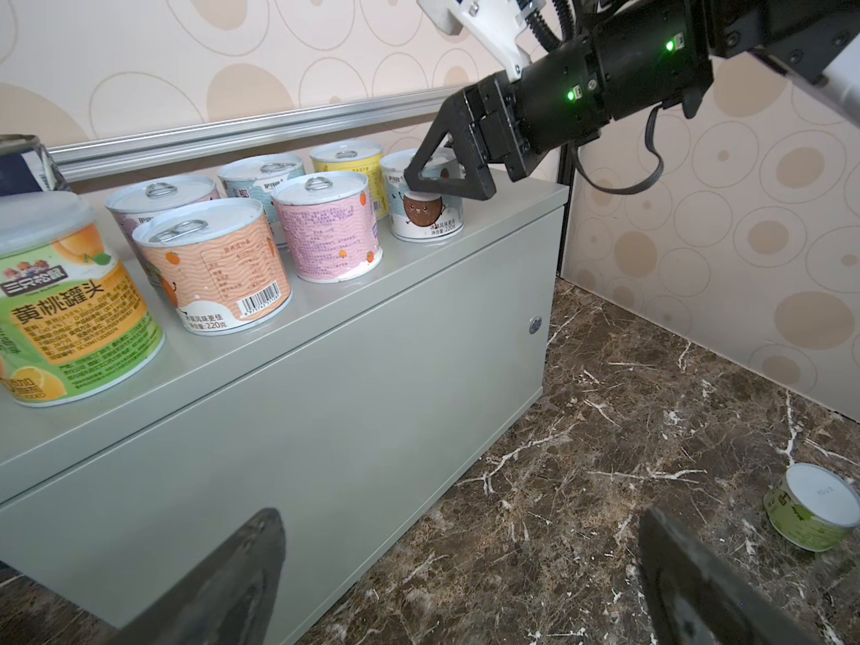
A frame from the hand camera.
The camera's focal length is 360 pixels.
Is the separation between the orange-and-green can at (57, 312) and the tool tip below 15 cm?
no
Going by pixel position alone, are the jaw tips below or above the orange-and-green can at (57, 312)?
below
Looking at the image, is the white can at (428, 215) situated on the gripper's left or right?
left
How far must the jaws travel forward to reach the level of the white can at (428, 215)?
roughly 27.0 cm
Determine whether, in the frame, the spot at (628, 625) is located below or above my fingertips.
below
